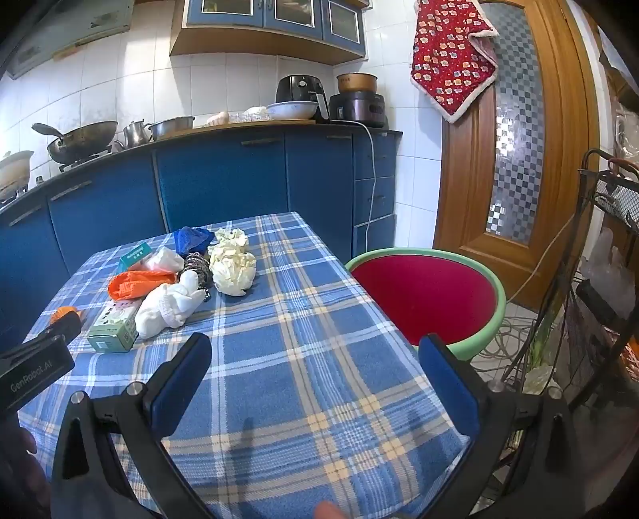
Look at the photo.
Say the depth of the surface at (466, 254).
(A) 90.0 in (B) 22.2 in (C) 44.7 in (D) 181.1 in
(C)
Estimate the camera's range to the surface at (366, 297).
(A) 4.9 in (B) 10.3 in
(B)
What's the z-distance of the surface at (364, 315) from the camera?
(A) 14.8 in (B) 9.2 in (C) 5.8 in
(B)
